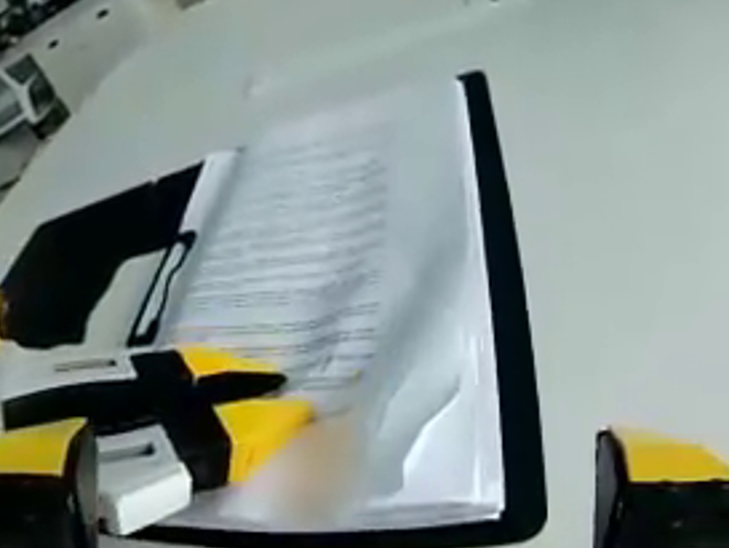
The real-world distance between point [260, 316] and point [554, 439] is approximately 160 millimetres.
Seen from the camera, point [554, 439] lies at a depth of 192 millimetres.
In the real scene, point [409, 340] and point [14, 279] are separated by 440 millimetres, point to point.
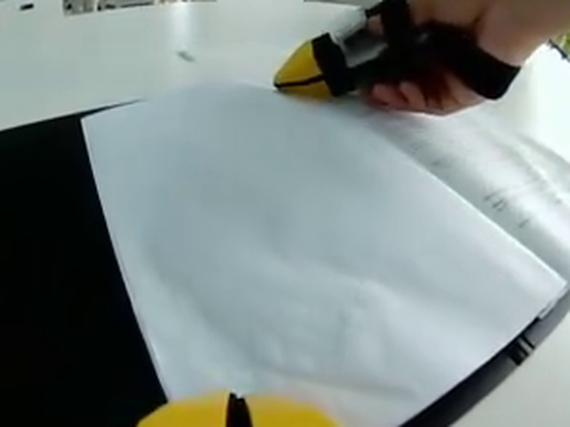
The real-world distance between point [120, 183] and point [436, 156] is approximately 204 millimetres.
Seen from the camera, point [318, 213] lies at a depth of 202 millimetres.
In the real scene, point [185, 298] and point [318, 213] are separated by 82 millimetres, point to point.
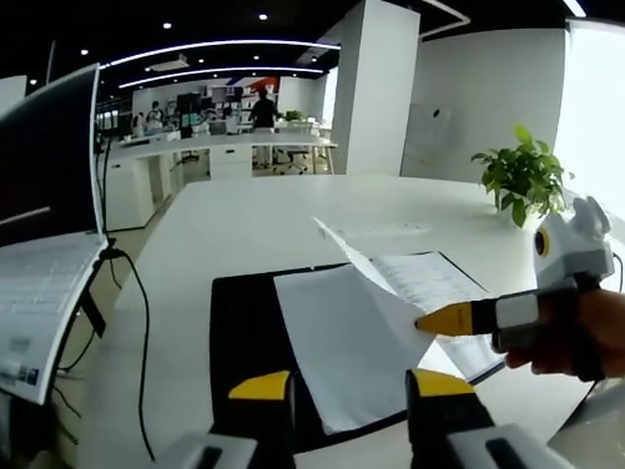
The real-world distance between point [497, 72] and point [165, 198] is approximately 4267 millimetres.
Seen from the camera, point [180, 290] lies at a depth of 418 millimetres.
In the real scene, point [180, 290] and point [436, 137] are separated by 3504 millimetres, point to point.
